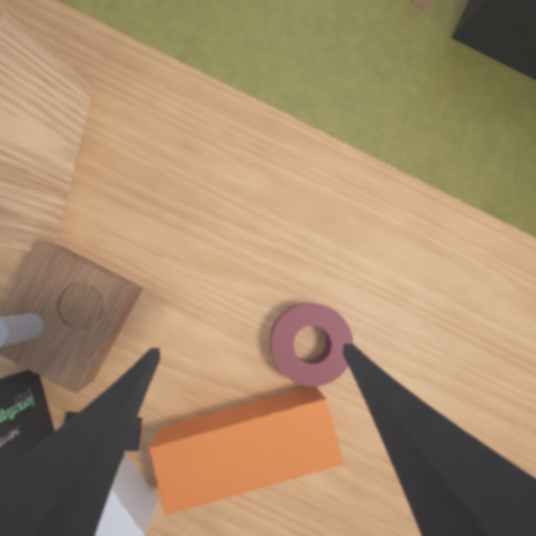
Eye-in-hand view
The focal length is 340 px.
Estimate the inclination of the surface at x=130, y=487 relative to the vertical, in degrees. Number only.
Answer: 0
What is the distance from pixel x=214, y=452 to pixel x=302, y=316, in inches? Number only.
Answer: 4.9
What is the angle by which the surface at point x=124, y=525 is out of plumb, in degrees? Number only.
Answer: 89
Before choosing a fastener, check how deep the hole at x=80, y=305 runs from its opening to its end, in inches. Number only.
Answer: 0.2
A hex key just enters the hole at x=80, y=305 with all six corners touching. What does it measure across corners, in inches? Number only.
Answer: 1.4
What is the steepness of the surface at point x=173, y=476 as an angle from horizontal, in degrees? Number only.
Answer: 0
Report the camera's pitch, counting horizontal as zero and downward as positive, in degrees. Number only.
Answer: 83
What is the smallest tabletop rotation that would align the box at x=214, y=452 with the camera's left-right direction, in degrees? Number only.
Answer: 15
